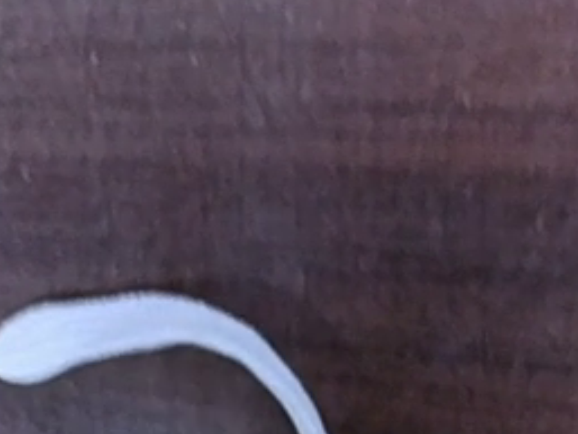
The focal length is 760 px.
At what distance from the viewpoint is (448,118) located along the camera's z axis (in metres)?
0.104

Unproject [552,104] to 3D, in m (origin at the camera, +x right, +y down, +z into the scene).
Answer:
(0.037, -0.016, 0.102)

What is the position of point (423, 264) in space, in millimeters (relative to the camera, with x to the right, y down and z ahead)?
(19, 6, 104)

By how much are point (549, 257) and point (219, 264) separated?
46 mm

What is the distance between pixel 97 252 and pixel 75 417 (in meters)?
0.025

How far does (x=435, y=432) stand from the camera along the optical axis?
0.335 feet

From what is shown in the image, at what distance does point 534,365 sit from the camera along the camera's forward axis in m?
0.100

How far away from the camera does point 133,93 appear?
0.112 m

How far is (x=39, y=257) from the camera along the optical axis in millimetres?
114

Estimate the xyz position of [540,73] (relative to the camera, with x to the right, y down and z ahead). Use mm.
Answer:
(35, -21, 103)

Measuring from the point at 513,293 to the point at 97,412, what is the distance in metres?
0.063

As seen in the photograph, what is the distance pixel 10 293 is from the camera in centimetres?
11.4

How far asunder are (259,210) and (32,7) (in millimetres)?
51

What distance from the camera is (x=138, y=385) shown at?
0.110 meters

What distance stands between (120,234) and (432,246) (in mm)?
45

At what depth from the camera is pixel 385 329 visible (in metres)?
0.104

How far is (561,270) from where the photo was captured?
0.329 feet
